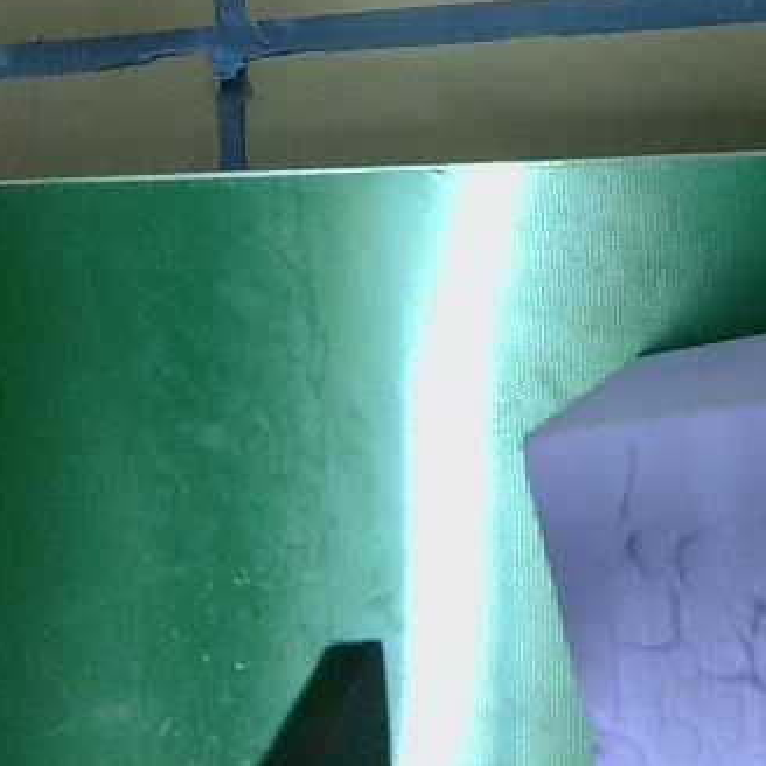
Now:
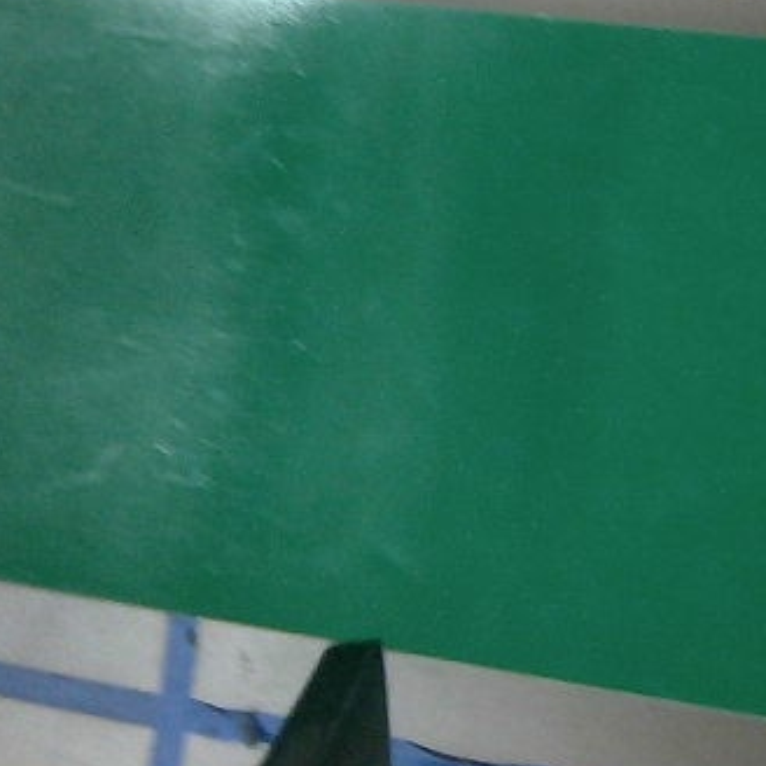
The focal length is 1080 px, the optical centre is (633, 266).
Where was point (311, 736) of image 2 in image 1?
on the gripper
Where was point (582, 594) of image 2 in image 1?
out of view
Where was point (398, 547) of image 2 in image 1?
out of view
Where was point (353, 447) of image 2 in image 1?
out of view
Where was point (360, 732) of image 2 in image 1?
on the gripper
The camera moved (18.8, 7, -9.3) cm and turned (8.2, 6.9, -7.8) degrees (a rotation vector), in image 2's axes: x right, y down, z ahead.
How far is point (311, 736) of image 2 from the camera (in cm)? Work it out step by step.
Match in image 1: it moves with the camera, so can't triangulate
Depth by eye ≈ 12.0 cm
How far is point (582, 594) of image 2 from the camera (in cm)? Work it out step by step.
Match in image 1: out of view, so can't triangulate
Depth by eye ≈ 24.9 cm
